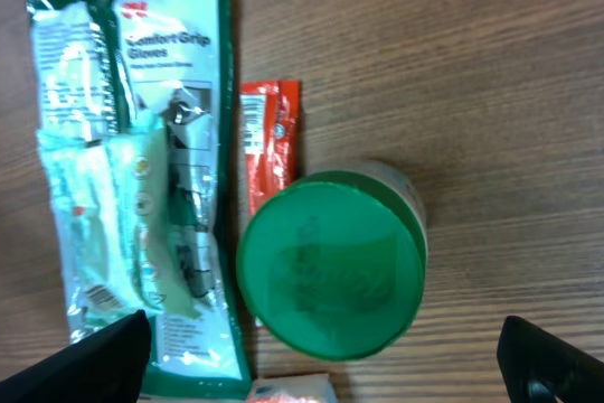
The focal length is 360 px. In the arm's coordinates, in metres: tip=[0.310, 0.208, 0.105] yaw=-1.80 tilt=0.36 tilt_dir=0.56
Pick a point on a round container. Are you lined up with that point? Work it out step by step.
Round container: at (333, 246)
Where the gripper would land: (345, 290)
Gap right in the picture ≈ -0.003 m
Gap up in the picture ≈ 0.015 m
Picture right, in the arm's axes = (cos(yaw), sin(yaw)) = (cos(-1.80), sin(-1.80)) = (-0.227, -0.974)
Picture up, in the arm's axes = (-sin(yaw), cos(yaw)) = (0.974, -0.227)
Move = gap right × picture right + gap up × picture up = -0.003 × (-0.227, -0.974) + 0.015 × (0.974, -0.227) = (0.015, 0.000) m
Goal = tip + move = (0.310, 0.208) + (0.015, 0.000) = (0.325, 0.208) m
Distance to move = √(0.015² + 0.000²) = 0.015 m
Lined up (within 0.02 m)? 0.015 < 0.02, so yes
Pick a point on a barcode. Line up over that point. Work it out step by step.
Barcode: at (252, 101)
Where the gripper would land: (345, 290)
Gap right in the picture ≈ -0.069 m
Gap up in the picture ≈ 0.069 m
Picture right, in the arm's axes = (cos(yaw), sin(yaw)) = (cos(-1.80), sin(-1.80)) = (-0.227, -0.974)
Picture up, in the arm's axes = (-sin(yaw), cos(yaw)) = (0.974, -0.227)
Move = gap right × picture right + gap up × picture up = -0.069 × (-0.227, -0.974) + 0.069 × (0.974, -0.227) = (0.083, 0.052) m
Goal = tip + move = (0.310, 0.208) + (0.083, 0.052) = (0.393, 0.260) m
Distance to move = √(0.083² + 0.052²) = 0.098 m
Lined up already (within 0.02 m)? 0.098 ≥ 0.02, so no
